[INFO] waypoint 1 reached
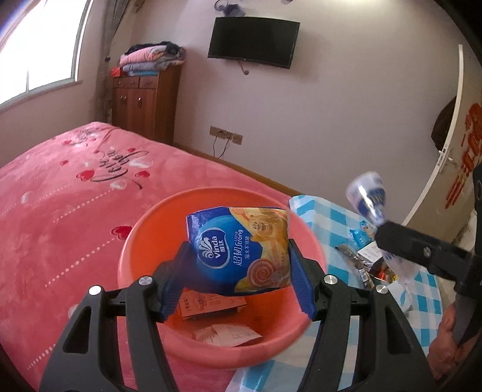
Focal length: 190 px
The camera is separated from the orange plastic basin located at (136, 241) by 0.164 meters.
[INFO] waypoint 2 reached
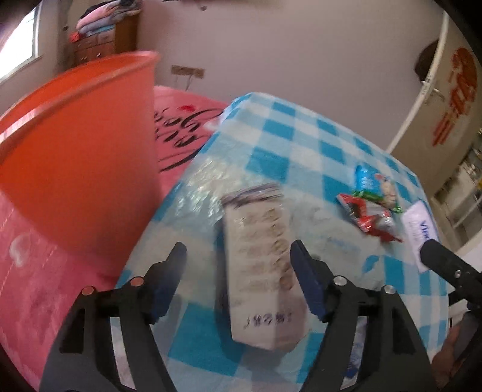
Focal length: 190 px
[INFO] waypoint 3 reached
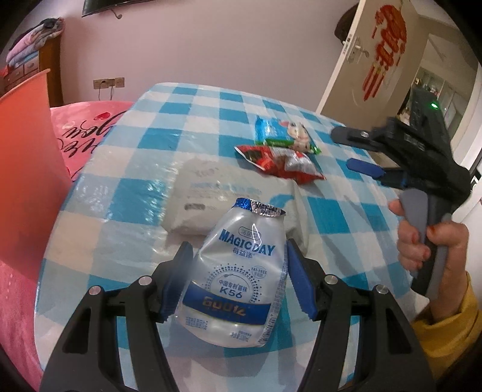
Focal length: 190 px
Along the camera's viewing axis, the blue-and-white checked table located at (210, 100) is 0.364 meters out.
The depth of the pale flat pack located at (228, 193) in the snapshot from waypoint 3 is 0.172 meters.
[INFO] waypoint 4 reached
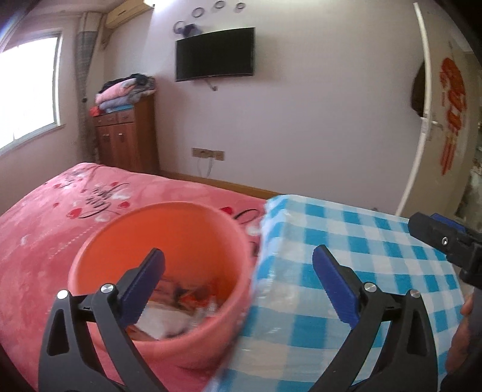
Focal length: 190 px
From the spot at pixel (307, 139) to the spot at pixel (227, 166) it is 0.754 meters.
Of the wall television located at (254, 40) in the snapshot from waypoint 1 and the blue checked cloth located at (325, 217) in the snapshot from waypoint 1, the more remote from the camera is the wall television.
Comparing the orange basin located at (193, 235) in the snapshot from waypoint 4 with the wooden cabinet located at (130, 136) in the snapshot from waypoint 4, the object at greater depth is the wooden cabinet.
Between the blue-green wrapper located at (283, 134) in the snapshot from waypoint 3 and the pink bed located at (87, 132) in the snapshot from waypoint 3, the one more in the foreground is the blue-green wrapper.
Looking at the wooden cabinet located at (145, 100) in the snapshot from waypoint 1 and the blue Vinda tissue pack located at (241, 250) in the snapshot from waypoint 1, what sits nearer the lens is the blue Vinda tissue pack.
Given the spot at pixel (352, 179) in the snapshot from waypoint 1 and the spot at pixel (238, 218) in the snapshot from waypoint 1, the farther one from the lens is the spot at pixel (352, 179) in the snapshot from waypoint 1.
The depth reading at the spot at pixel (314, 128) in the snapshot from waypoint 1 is 1.296 meters.
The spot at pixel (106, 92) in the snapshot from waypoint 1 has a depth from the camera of 1.646 meters.
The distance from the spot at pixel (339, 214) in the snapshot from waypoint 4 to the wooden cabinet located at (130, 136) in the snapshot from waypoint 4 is 1.879 meters.
